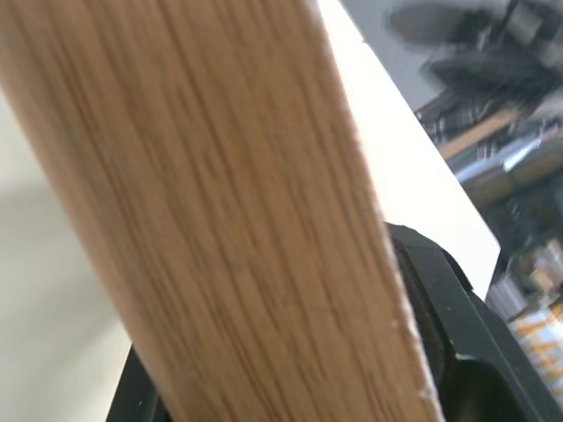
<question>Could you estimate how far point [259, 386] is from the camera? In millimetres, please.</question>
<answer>That's 58 millimetres.</answer>
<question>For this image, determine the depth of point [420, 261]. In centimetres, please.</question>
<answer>I'd estimate 7.2 centimetres.</answer>
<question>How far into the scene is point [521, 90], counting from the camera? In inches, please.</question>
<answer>Roughly 8.7 inches.</answer>
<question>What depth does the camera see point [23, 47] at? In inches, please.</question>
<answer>The depth is 2.0 inches.</answer>
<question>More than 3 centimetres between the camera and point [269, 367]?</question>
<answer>yep</answer>
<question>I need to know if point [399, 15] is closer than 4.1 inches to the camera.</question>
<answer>nope</answer>
